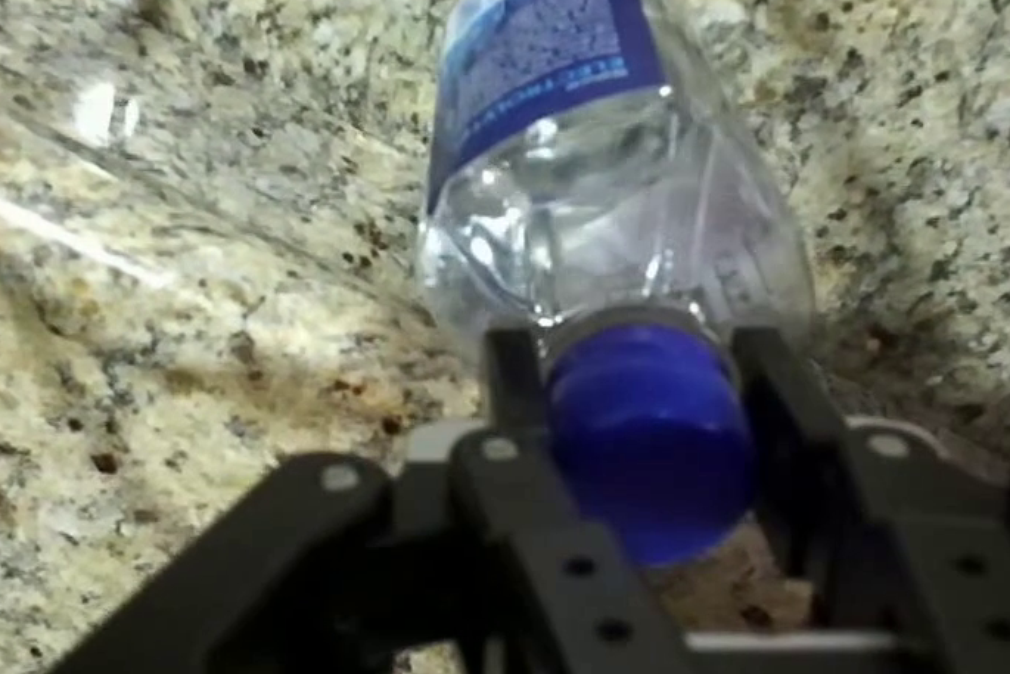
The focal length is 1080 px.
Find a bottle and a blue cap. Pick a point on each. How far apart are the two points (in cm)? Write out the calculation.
Bottle: pixel (611, 238), depth ≈ 18.3 cm
Blue cap: pixel (650, 429), depth ≈ 14.6 cm
Offset across the image ≈ 2.8 cm
Depth offset = 18.3 − 14.6 = 3.7 cm
Straight-line distance = √(offset across the image² + depth offset²) = √(2.8² + 3.7²) = 4.6 cm
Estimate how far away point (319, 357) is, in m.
0.23
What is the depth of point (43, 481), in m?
0.26
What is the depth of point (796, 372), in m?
0.15
